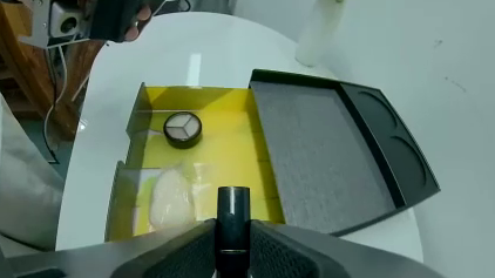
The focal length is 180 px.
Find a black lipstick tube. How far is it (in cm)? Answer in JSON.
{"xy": [231, 237], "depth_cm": 10.6}
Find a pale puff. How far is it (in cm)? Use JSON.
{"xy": [169, 197], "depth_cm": 14.3}
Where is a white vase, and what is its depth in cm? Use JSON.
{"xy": [321, 33], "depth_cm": 34.0}
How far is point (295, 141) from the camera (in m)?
0.183
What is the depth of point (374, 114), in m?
0.222
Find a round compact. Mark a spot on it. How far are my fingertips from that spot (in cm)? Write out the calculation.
Where the fingertips would meet: pixel (223, 218), depth ≈ 10.7 cm
Round compact: pixel (181, 129), depth ≈ 21.6 cm
Forward = object depth - fingertip depth = 21.6 - 10.7 = 10.9 cm
Right of the fingertips ≈ -6.0 cm
Down from the fingertips ≈ -6.1 cm
Straight-line distance = √(forward² + right² + down²) = √(10.9² + (-6.0)² + (-6.1)²) = 13.9 cm
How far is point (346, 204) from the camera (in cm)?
14.8
